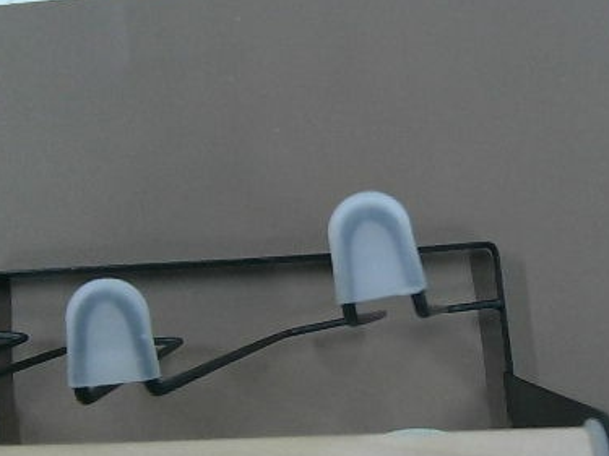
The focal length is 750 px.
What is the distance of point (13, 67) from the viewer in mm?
364

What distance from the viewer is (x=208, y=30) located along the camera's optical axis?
354 millimetres

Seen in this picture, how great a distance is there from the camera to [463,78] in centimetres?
33.6

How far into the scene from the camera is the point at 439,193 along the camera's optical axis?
33.0 centimetres

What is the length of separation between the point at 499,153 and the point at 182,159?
14.1cm

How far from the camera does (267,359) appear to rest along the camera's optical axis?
330 mm

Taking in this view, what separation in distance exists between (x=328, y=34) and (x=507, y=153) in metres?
0.097

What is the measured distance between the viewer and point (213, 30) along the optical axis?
35.4 cm

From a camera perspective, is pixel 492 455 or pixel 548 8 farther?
pixel 548 8

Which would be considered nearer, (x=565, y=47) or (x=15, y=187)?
(x=565, y=47)

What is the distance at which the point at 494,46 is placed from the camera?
33.6 centimetres

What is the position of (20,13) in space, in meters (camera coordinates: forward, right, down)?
(0.368, -0.131, -0.099)

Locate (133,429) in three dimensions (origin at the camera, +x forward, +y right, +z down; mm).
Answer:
(333, -74, 88)

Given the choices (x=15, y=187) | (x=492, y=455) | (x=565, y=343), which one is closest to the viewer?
(x=492, y=455)

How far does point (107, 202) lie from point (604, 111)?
0.737 ft

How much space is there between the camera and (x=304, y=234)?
0.335 m

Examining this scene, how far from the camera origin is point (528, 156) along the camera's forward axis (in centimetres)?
32.7

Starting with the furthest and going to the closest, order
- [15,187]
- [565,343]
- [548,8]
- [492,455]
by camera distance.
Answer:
[15,187] → [548,8] → [565,343] → [492,455]

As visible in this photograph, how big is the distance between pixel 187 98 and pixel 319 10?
0.072 meters

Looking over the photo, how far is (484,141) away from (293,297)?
0.109m

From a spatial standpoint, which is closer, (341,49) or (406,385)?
(406,385)

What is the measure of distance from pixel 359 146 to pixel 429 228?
4.8 cm

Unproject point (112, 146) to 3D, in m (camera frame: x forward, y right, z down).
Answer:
(0.353, -0.086, -0.036)
